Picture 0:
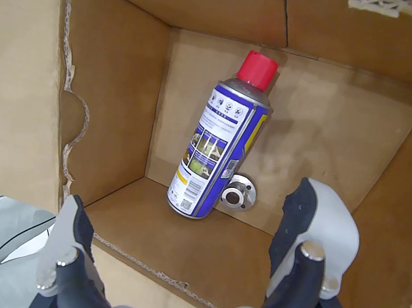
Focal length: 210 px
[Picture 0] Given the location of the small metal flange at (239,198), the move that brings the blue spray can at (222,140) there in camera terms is 3.3 centimetres right, 6.4 centimetres down and 6.5 centimetres forward.
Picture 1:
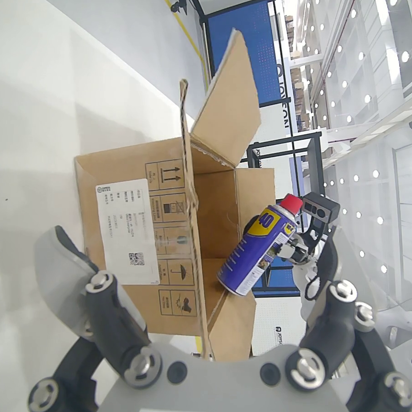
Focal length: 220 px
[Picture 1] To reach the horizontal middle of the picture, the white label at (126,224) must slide right.
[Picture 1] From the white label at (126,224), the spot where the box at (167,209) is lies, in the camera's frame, 5.4 centimetres right, 1.7 centimetres up and 1.6 centimetres back.
